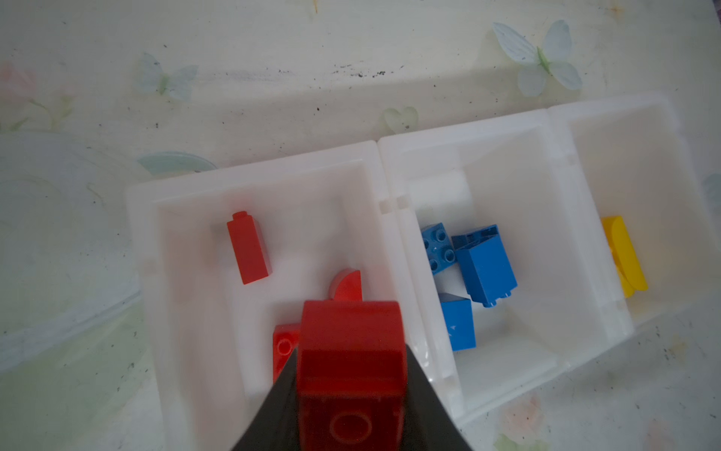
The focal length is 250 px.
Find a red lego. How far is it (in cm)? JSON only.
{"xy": [351, 331], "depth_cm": 7.4}
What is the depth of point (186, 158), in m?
0.189
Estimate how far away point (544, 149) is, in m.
0.161
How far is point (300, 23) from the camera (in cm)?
22.4
